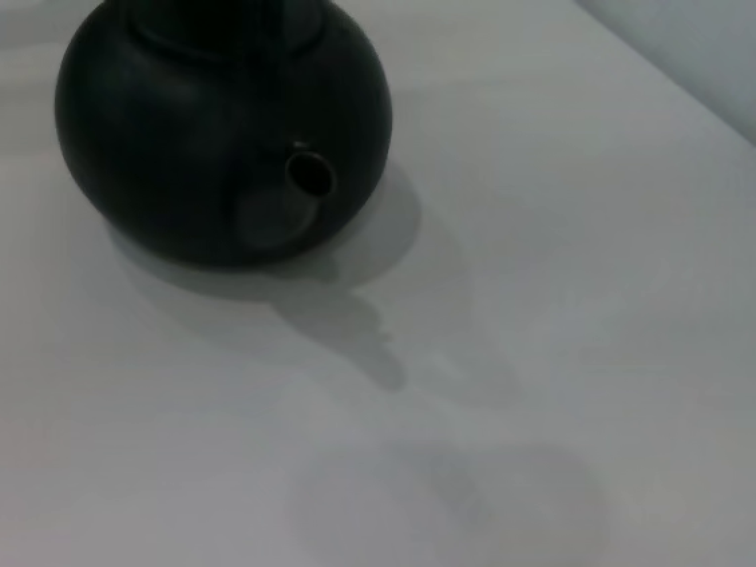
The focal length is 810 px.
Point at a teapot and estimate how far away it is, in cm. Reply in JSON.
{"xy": [221, 127], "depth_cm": 25.8}
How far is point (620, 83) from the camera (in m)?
0.441
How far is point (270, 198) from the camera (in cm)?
25.2
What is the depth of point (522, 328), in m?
0.307
